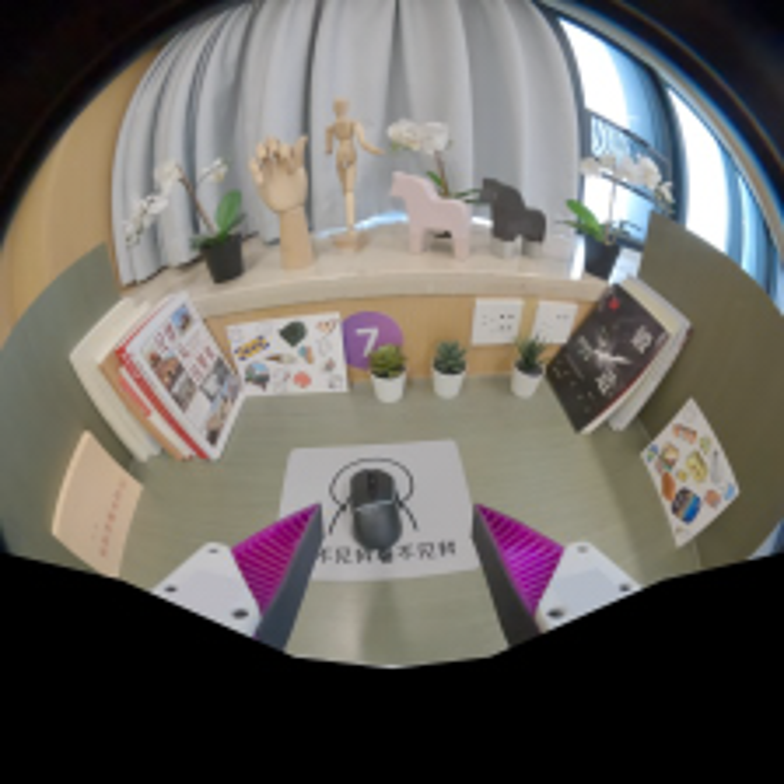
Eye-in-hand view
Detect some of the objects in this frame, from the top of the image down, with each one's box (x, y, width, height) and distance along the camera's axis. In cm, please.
1. wooden mannequin figure: [326, 98, 59, 154]; 39.4 cm
2. white potted orchid: [388, 119, 92, 84]; 38.4 cm
3. wooden hand model: [248, 136, 64, 134]; 35.3 cm
4. white potted orchid: [122, 158, 123, 126]; 41.6 cm
5. pink horse figurine: [388, 172, 84, 87]; 44.0 cm
6. black horse figurine: [480, 178, 66, 64]; 44.3 cm
7. black book: [546, 287, 122, 147]; 41.8 cm
8. red and white book: [116, 294, 129, 164]; 36.3 cm
9. sticker sheet: [228, 312, 118, 84]; 50.6 cm
10. small potted succulent: [511, 336, 35, 63]; 51.4 cm
11. small potted succulent: [434, 343, 32, 56]; 51.2 cm
12. small potted succulent: [368, 343, 38, 59]; 49.0 cm
13. red and white book: [119, 368, 77, 90]; 32.9 cm
14. white mouse pad: [280, 441, 200, 140]; 40.7 cm
15. black computer mouse: [350, 469, 52, 91]; 35.3 cm

